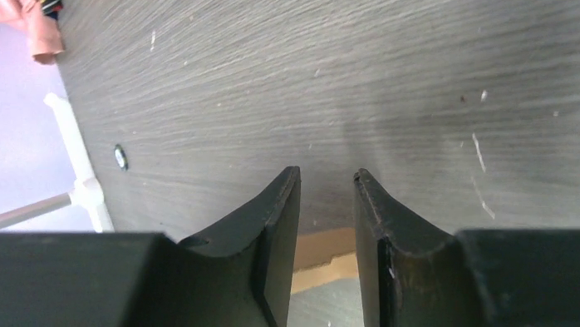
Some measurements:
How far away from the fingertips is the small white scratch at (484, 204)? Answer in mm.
73 mm
